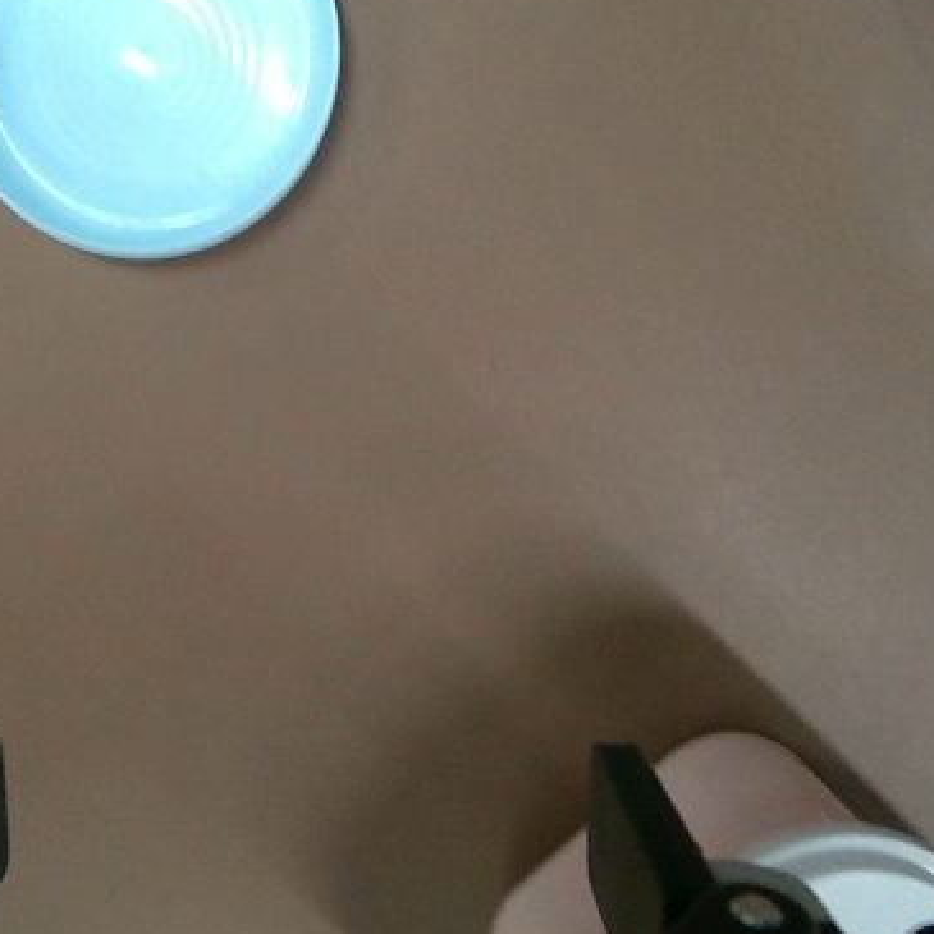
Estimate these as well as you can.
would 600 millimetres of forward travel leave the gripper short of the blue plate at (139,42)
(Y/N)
N.
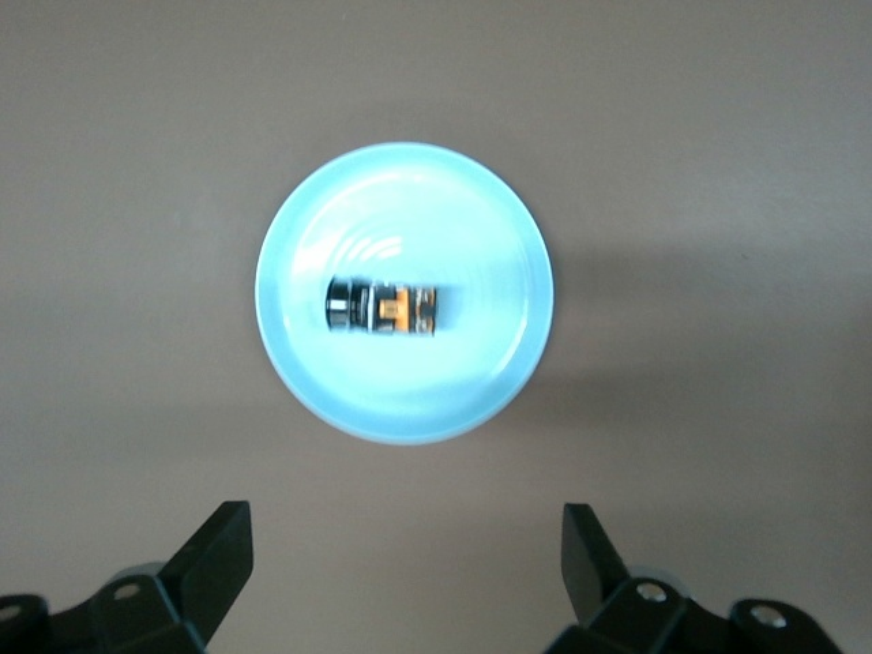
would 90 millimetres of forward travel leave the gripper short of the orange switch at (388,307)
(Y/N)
Y.
